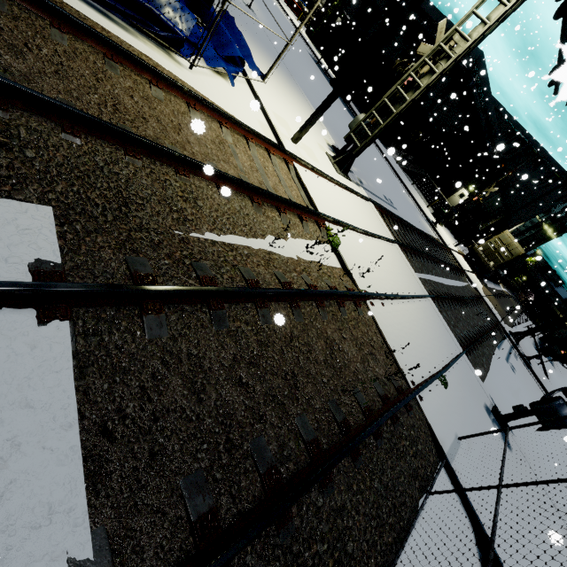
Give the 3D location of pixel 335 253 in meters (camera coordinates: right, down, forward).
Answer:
(1.24, -0.71, 6.77)

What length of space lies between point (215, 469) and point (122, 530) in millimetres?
726

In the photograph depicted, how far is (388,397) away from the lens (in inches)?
187

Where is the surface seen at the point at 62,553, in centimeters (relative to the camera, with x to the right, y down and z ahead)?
(-124, 151, 159)

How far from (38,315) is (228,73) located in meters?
8.28

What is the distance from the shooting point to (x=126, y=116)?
3941 mm

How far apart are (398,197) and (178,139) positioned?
19010mm

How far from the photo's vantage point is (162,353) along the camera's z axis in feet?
8.37

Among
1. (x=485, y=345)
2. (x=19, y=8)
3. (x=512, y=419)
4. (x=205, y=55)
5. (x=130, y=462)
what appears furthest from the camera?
(x=485, y=345)

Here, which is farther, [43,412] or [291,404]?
[291,404]

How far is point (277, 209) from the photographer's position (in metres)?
5.70

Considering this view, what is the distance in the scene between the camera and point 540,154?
45375mm

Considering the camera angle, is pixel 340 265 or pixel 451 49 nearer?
pixel 340 265

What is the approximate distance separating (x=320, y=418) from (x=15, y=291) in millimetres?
3192

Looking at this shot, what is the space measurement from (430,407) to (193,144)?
6615mm

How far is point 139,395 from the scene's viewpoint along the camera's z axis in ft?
7.41

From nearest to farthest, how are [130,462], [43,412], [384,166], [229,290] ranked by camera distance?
[43,412] → [130,462] → [229,290] → [384,166]

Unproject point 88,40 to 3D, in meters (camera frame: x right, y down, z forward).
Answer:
(-2.84, -3.54, 4.12)

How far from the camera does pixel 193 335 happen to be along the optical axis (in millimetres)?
2861

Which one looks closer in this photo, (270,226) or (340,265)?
(270,226)

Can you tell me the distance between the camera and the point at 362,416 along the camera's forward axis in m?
4.09

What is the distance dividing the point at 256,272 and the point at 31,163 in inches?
105

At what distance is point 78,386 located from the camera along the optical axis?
6.62 ft
